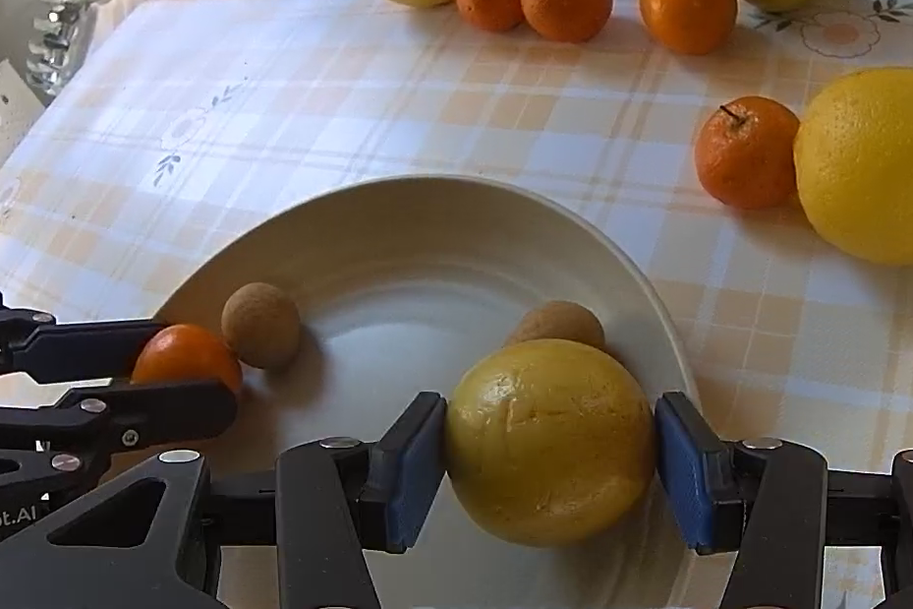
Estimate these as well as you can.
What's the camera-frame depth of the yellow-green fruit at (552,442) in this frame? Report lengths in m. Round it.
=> The yellow-green fruit at (552,442) sits about 0.12m away.
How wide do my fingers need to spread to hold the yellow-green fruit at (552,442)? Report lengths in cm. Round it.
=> 4cm wide.
